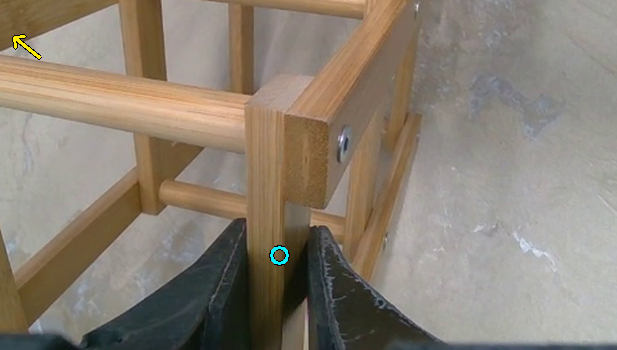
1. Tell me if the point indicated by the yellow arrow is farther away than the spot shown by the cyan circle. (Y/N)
Y
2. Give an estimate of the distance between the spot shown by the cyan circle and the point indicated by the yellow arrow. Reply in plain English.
The distance separating the spot shown by the cyan circle and the point indicated by the yellow arrow is roughly 0.125m.
